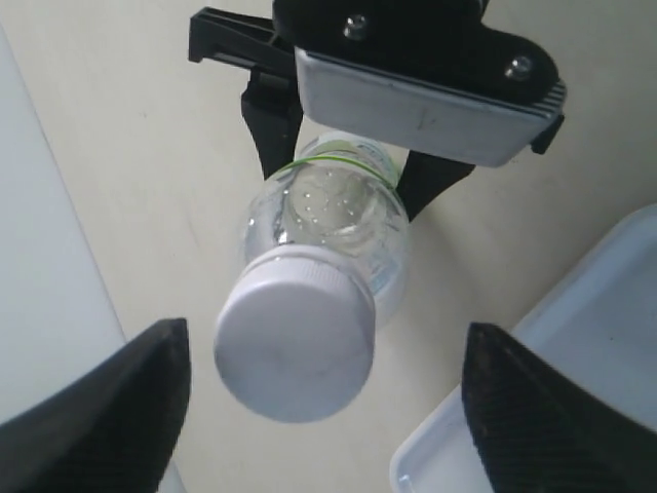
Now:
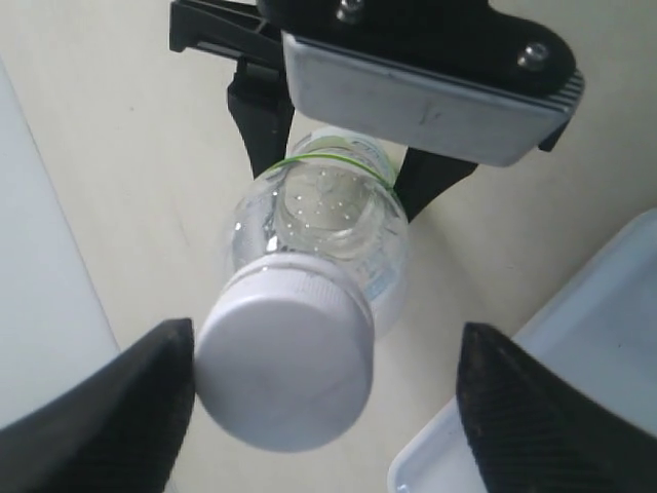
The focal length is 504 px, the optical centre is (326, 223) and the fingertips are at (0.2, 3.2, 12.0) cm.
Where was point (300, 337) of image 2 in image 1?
[309, 316]
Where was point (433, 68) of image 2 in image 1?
[431, 77]
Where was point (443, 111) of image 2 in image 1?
[439, 117]
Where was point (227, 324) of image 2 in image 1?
[243, 305]
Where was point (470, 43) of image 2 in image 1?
[464, 55]
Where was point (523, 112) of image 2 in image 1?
[509, 118]
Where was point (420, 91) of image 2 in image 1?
[417, 100]
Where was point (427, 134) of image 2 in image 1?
[424, 137]
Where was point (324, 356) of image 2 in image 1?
[330, 333]
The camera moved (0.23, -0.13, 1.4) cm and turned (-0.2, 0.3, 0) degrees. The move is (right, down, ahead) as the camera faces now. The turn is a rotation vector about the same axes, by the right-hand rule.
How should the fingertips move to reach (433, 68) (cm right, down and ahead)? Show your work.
In image 1: (431, 77)
Lens distortion: small, but the parallax is too slight for a reliable depth
Estimated depth: about 11.1 cm
Right of the camera = (x - centre x) * depth / focal length = (433 - 326) * 11.1 / 504 = 2.4 cm
Down from the camera = (y - centre y) * depth / focal length = (68 - 223) * 11.1 / 504 = -3.4 cm
From the fingertips = (right, down, depth) - fingertips = (2.4, -3.4, 11.1) - (0.2, 3.2, 12.0) = (2.2, -6.6, -0.9) cm
Is that point where the fingertips would close? no
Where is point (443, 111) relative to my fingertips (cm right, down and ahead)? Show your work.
In image 1: (439, 117)
Lens distortion: small
Without the rotation = (439, 117) rotated by (0.2, -0.3, 0) degrees = (436, 115)
Disparity in x = 436 - 443 = -7 px, too small to triangulate
Estimated depth: about 11.6 cm
Right of the camera = (x - centre x) * depth / focal length = (443 - 326) * 11.6 / 504 = 2.7 cm
Down from the camera = (y - centre y) * depth / focal length = (111 - 223) * 11.6 / 504 = -2.6 cm
From the fingertips = (right, down, depth) - fingertips = (2.7, -2.6, 11.6) - (0.2, 3.2, 12.0) = (2.5, -5.8, -0.4) cm
Is that point where the fingertips would close? no
